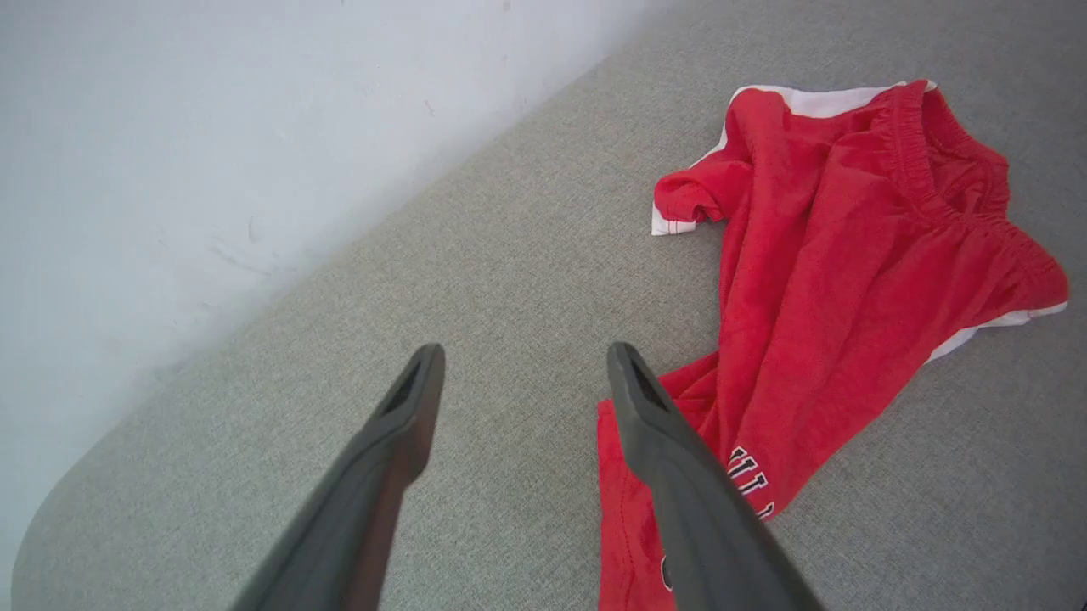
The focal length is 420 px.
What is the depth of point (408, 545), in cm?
23.3
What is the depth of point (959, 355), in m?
0.228
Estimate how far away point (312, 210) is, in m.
0.443
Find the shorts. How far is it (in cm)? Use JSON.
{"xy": [850, 254], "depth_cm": 22.2}
